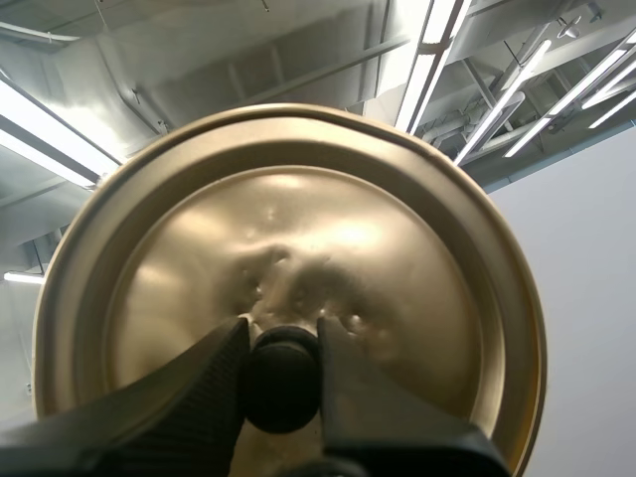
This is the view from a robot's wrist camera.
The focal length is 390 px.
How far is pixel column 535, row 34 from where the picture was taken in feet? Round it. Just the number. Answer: 10
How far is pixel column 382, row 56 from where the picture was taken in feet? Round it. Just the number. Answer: 8
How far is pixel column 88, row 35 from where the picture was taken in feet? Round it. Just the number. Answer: 6
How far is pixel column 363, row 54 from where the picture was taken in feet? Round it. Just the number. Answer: 7
